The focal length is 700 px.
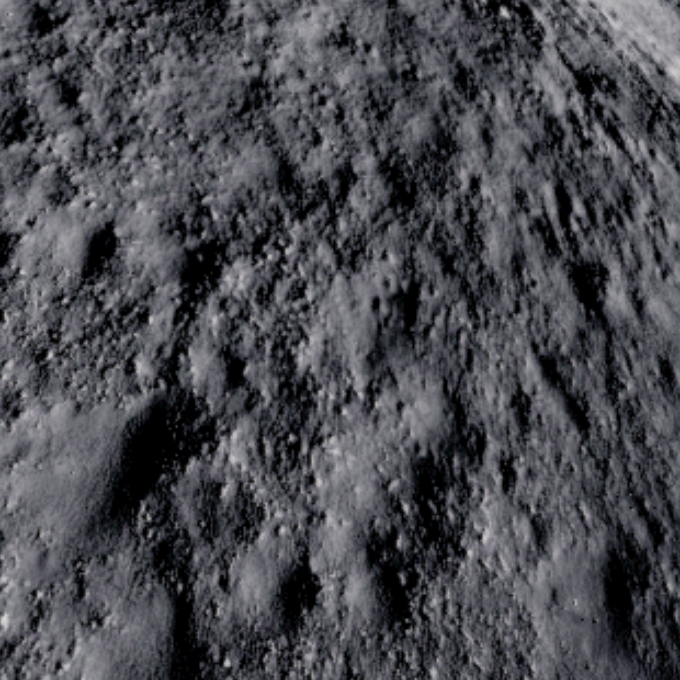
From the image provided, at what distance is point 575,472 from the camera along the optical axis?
970 centimetres

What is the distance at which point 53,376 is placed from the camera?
6.95m

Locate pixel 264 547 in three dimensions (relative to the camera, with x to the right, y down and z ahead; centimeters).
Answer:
(-72, 189, 723)

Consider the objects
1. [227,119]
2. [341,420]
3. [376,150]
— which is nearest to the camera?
[341,420]

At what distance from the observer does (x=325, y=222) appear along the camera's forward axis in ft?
32.1

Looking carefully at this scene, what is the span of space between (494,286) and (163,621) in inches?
263

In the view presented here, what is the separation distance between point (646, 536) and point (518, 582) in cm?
237

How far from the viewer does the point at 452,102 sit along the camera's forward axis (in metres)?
13.3

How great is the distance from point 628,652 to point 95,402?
6478mm

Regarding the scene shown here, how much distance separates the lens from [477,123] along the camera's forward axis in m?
13.3

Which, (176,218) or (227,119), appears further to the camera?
(227,119)

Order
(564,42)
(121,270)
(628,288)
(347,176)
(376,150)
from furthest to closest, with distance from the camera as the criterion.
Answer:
(564,42) → (628,288) → (376,150) → (347,176) → (121,270)

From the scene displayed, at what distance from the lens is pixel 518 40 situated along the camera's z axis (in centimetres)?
1721

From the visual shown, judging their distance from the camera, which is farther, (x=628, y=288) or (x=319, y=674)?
(x=628, y=288)

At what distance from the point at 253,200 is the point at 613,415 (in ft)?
20.0

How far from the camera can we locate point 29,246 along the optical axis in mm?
7393

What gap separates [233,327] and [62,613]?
10.5 ft

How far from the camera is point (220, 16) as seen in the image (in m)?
11.0

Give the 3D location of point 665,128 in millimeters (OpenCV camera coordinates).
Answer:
(9309, -6059, 19108)

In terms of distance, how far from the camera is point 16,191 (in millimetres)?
7592

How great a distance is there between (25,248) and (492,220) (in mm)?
7485

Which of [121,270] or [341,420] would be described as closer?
[121,270]

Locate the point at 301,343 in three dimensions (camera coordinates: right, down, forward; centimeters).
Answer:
(-45, -2, 854)
